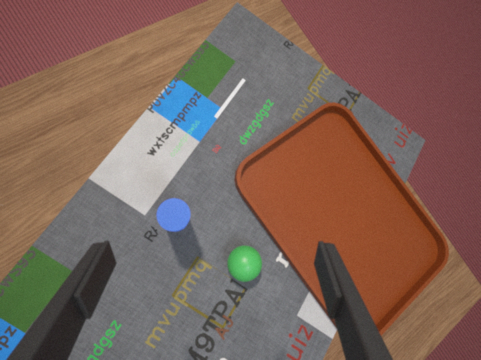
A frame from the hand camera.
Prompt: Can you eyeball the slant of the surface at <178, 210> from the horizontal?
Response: 0°

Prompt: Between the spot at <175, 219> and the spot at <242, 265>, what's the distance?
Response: 3.9 in

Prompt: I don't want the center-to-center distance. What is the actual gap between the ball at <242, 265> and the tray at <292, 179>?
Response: 1.1 in

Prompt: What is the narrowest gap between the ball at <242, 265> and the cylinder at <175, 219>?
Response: 2.4 in

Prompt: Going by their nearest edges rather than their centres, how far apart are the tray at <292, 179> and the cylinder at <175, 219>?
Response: 2.7 in

